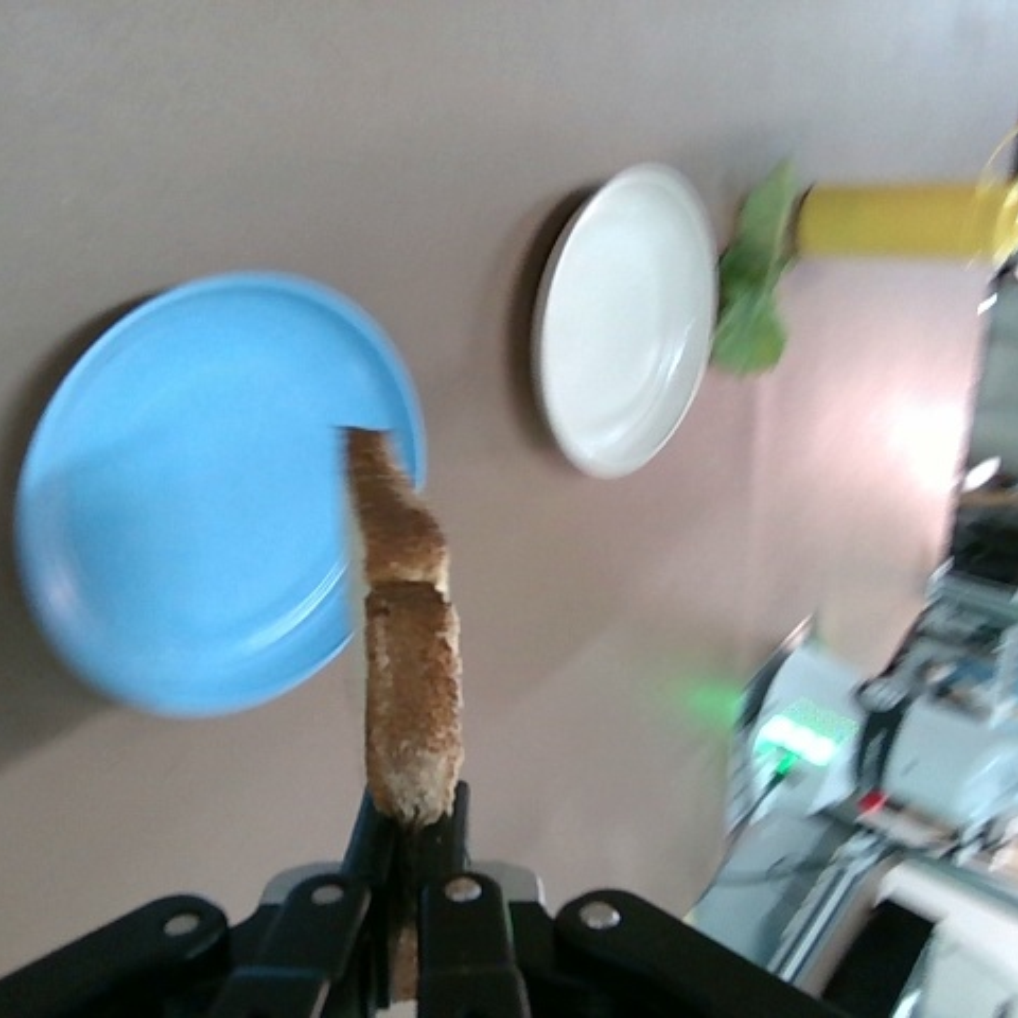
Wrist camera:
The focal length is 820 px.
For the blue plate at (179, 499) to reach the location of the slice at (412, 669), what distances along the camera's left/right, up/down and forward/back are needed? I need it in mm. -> 119 millimeters to the right / 34 millimeters down / 226 millimeters back
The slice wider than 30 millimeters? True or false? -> false
